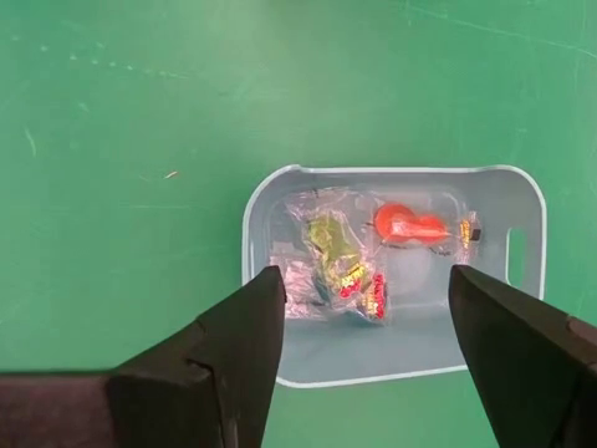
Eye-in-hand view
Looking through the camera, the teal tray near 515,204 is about 21 centimetres away.
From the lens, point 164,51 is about 22 centimetres away.
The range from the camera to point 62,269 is 22 centimetres.
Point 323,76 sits 24 centimetres from the camera.
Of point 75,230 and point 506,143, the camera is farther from point 506,143.
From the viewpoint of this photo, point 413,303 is 25 centimetres away.
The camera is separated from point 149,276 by 23 centimetres.
